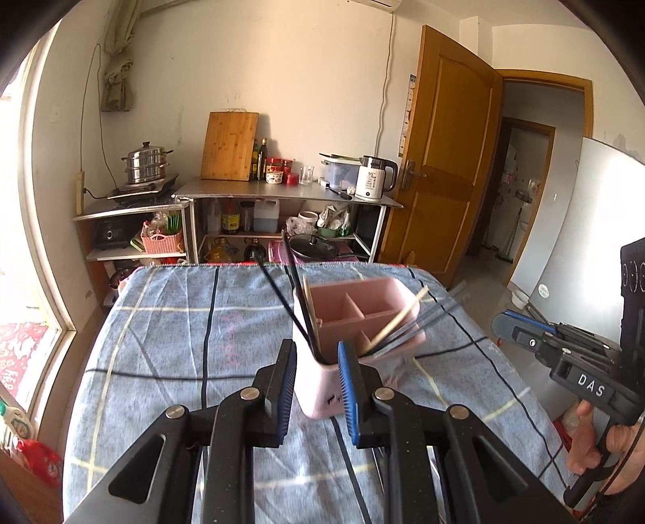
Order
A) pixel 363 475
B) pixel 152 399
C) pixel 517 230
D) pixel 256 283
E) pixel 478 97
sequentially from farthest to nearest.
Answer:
pixel 517 230 > pixel 478 97 > pixel 256 283 > pixel 152 399 > pixel 363 475

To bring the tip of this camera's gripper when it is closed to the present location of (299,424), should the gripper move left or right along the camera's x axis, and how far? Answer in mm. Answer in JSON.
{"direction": "left", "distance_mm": 24}

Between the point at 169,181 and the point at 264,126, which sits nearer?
the point at 169,181

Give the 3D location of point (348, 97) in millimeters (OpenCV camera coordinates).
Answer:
(188, -1199, 1274)

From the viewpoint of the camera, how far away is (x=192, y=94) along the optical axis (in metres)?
1.033

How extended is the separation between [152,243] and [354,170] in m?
1.171

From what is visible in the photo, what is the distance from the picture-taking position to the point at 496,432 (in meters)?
0.255

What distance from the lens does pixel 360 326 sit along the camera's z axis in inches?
11.01

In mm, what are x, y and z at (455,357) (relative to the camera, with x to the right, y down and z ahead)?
(251, 139, 394)

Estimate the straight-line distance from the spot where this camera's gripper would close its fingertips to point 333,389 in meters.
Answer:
0.154

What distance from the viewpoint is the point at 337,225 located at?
5.257 feet

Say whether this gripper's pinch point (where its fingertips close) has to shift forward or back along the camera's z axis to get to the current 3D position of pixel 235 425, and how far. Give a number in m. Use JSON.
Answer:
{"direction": "back", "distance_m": 0.067}

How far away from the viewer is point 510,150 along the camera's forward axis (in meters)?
2.208

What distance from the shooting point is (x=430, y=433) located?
62 millimetres

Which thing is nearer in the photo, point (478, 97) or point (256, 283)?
point (256, 283)

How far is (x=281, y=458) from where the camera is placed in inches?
8.91

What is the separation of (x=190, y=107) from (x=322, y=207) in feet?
3.733

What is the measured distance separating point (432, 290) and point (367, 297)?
34.5cm

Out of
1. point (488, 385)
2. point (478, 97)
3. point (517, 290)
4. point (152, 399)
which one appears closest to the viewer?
point (152, 399)

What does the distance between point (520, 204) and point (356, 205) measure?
3107 millimetres

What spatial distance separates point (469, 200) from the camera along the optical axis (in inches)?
59.38

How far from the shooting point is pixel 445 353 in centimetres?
40.2

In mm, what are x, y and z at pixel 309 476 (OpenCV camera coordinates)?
(-11, 215, 211)

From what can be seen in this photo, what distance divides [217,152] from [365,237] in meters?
1.078

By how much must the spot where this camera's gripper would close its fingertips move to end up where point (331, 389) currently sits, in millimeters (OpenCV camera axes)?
(14, 85, 126)

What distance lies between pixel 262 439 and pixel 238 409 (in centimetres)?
1.3
